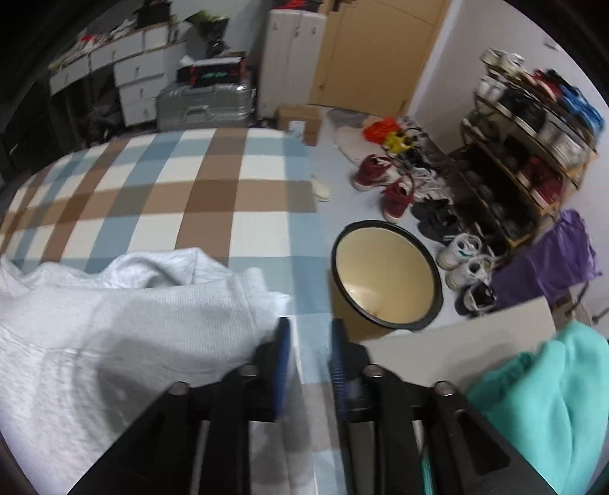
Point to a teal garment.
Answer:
[548,403]

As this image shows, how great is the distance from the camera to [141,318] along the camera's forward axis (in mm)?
126

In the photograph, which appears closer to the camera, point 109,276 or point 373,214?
point 109,276

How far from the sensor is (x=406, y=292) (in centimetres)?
48.8

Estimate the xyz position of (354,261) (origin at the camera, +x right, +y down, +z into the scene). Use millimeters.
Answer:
(97, -4, 521)

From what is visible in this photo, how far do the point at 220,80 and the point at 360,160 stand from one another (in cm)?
77.2

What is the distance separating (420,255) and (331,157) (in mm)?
767

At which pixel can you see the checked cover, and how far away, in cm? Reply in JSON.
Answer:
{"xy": [190, 190], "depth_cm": 25.2}

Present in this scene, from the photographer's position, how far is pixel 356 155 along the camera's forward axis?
109.8 centimetres

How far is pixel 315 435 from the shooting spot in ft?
0.479

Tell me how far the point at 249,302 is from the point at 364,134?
4.691 ft

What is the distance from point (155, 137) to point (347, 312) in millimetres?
476

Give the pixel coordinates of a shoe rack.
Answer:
(525, 152)

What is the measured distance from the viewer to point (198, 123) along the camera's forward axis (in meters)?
0.838

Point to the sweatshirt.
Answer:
[114,335]

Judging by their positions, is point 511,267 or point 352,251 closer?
point 352,251

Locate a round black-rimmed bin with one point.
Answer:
[384, 274]

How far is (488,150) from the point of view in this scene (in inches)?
29.10

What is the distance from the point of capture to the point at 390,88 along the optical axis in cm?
132.4

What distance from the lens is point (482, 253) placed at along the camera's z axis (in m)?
0.771

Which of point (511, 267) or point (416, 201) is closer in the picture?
point (511, 267)

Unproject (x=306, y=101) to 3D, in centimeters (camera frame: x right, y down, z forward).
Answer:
(-2.8, -85.0, 102.3)
